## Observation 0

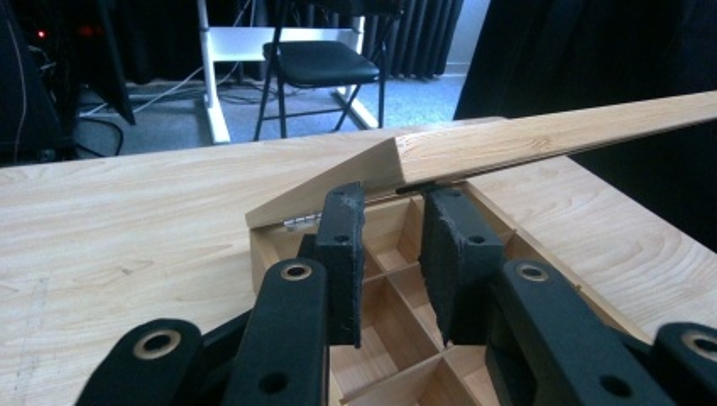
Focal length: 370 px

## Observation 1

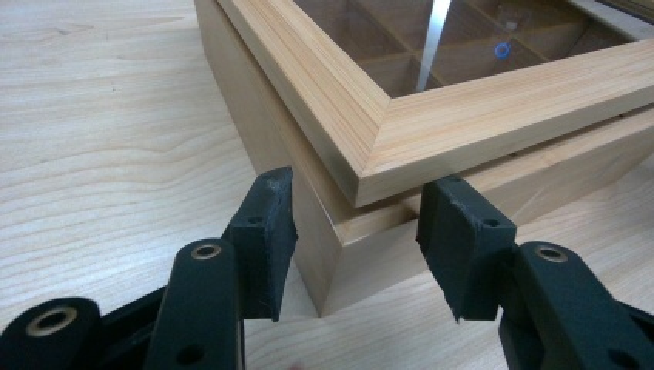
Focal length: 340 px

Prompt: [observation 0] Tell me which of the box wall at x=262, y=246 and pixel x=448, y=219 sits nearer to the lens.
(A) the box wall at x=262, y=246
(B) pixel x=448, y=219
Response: B

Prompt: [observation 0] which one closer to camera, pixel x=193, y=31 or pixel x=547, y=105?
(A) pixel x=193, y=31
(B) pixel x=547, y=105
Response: B

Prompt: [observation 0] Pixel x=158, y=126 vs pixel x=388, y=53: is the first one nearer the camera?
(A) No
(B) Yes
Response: B

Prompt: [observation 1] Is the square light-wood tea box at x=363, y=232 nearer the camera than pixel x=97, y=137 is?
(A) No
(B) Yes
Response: B

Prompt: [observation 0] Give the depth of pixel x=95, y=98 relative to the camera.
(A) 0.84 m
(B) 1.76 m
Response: B

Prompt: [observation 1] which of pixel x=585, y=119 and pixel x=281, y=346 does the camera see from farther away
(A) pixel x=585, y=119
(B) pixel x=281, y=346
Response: B

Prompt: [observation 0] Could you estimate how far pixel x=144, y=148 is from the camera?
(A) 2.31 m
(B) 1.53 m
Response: B

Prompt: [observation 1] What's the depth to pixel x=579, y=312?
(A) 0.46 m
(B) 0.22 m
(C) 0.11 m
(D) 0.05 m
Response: D

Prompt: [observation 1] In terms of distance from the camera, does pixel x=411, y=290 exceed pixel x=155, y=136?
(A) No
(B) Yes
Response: A

